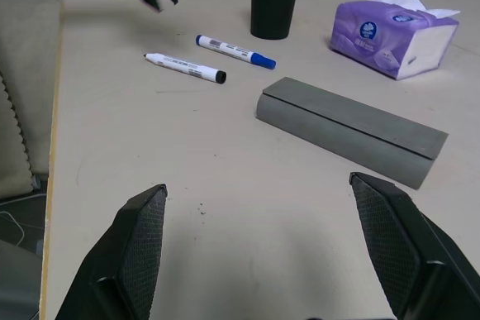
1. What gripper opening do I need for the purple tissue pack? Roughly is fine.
0.08 metres
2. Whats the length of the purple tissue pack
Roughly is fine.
0.15 metres
